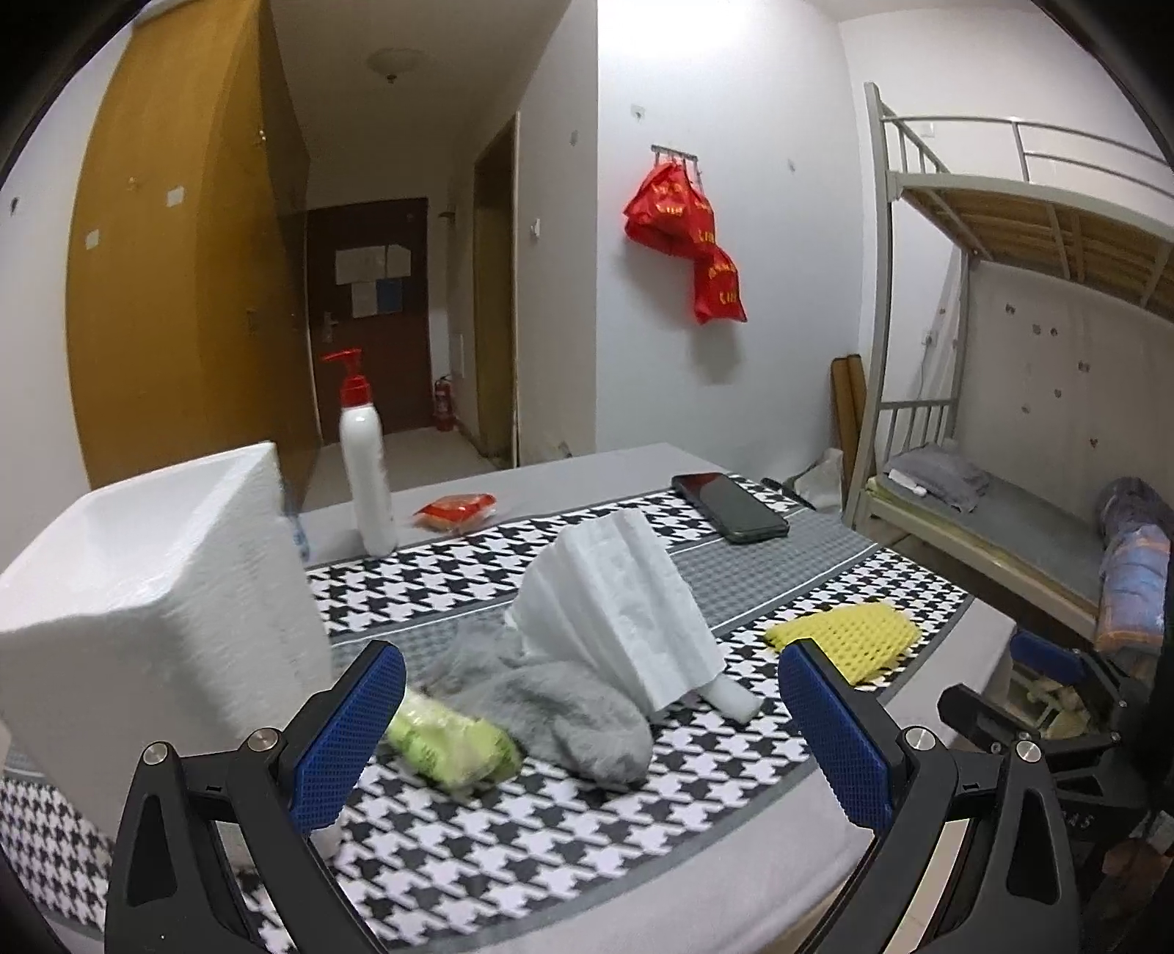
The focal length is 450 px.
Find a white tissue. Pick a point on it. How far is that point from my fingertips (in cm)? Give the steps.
Where the fingertips would meet: pixel (589, 628), depth ~ 13.1 cm
White tissue: pixel (605, 601), depth ~ 25.1 cm
Ahead = object depth - fingertip depth = 25.1 - 13.1 = 12.0 cm
Right of the fingertips ~ 0.9 cm
Down from the fingertips ~ 1.6 cm
Total distance = sqrt(ahead**2 + right**2 + down**2) = sqrt(12.0**2 + 0.9**2 + 1.6**2) = 12.1 cm
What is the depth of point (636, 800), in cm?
19.9
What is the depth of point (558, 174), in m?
1.380
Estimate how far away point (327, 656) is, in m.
0.267
